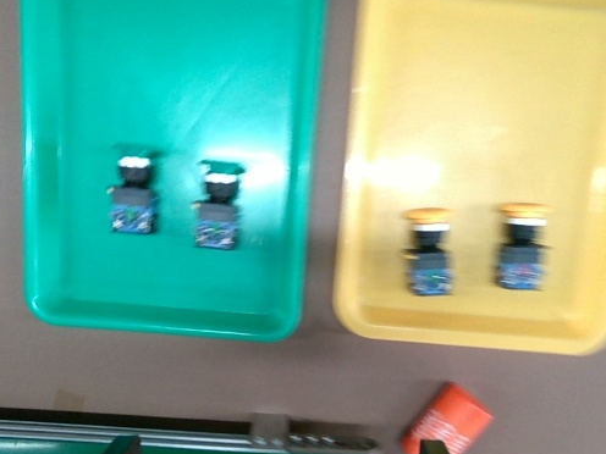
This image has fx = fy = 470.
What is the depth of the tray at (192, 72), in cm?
41.4
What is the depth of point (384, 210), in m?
0.445
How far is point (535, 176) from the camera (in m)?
0.442
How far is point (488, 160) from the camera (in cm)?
43.9
